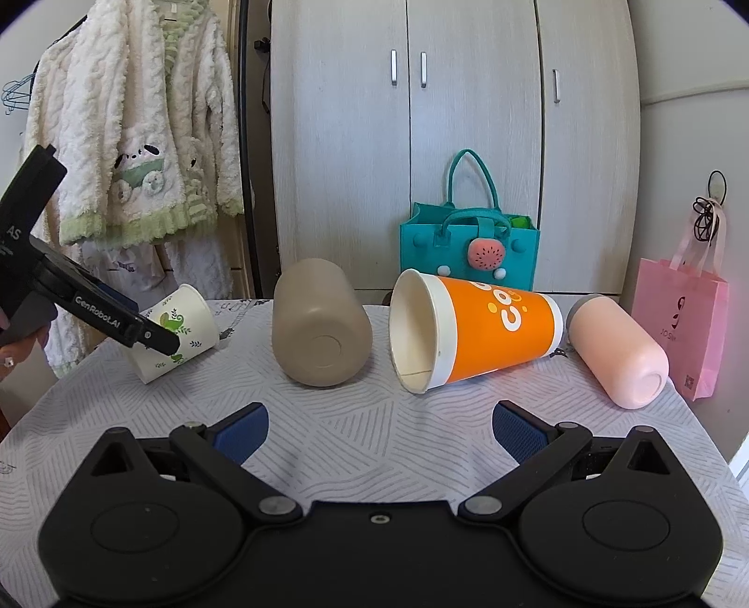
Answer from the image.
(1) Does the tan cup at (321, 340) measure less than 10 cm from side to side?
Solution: yes
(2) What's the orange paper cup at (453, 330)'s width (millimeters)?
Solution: 73 mm
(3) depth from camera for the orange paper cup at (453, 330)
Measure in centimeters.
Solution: 22.6 cm
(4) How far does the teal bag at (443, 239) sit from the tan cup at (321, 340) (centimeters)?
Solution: 51.8 cm
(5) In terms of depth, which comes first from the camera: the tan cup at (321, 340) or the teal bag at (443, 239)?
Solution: the tan cup
